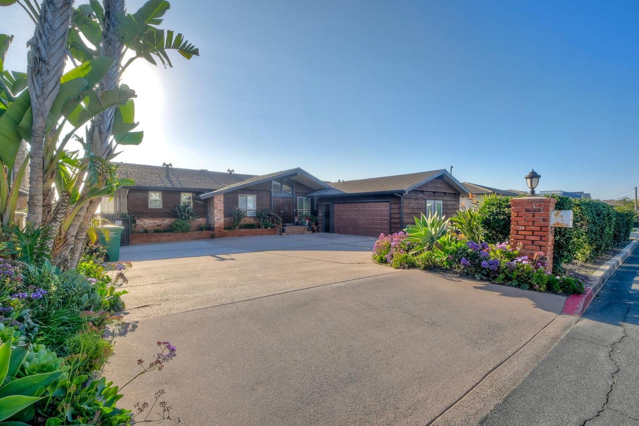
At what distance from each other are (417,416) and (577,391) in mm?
1573

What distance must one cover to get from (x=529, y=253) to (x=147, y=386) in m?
6.79

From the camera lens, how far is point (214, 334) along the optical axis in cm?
364

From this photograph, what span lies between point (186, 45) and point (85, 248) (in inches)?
177

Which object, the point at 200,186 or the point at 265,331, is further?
the point at 200,186

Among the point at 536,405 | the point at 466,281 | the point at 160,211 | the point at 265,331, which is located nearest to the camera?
the point at 536,405

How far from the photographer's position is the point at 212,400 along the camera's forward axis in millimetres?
2432

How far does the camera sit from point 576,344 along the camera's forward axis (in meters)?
3.60

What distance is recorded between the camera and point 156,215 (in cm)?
1777

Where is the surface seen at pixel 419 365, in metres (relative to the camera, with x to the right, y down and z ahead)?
(1.00, 1.52, 3.03)

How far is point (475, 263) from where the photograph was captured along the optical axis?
256 inches

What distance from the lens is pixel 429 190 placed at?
1867 centimetres

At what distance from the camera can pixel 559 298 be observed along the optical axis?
5.23m

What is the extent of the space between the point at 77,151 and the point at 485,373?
619 centimetres

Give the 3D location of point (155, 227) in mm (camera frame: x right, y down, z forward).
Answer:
(-9537, 817, 17609)

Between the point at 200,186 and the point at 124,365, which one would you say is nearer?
the point at 124,365

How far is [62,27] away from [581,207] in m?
11.2

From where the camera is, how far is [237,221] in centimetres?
1906

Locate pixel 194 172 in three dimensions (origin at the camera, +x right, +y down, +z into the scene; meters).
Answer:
(-9.49, -3.07, 22.92)

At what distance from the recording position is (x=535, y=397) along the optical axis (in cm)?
257

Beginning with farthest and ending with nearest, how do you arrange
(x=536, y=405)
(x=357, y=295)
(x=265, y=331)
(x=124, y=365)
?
1. (x=357, y=295)
2. (x=265, y=331)
3. (x=124, y=365)
4. (x=536, y=405)

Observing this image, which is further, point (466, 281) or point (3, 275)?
point (466, 281)

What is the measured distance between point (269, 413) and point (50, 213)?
173 inches
